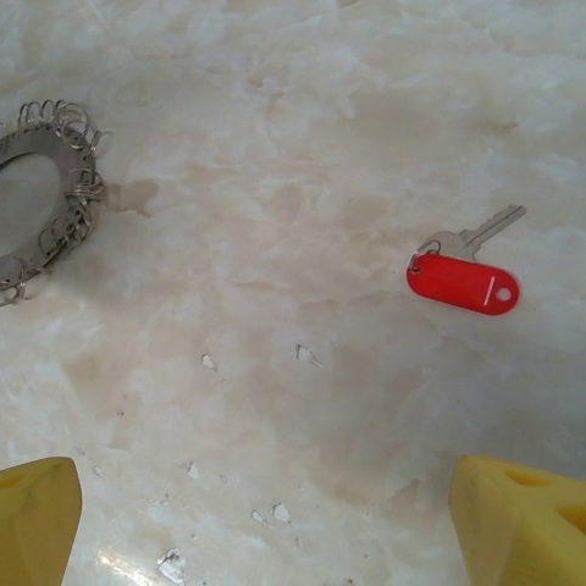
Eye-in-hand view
Query: Which way, left or right, should you tell someone standing behind the camera and facing the same way to turn so the silver key at 462,244 is straight ahead?
A. left
B. right
Result: B. right
Query: From the wrist camera's view, if the gripper slides left, is it moving toward or away from the silver key at 462,244?
A. toward
B. away from
Result: B. away from
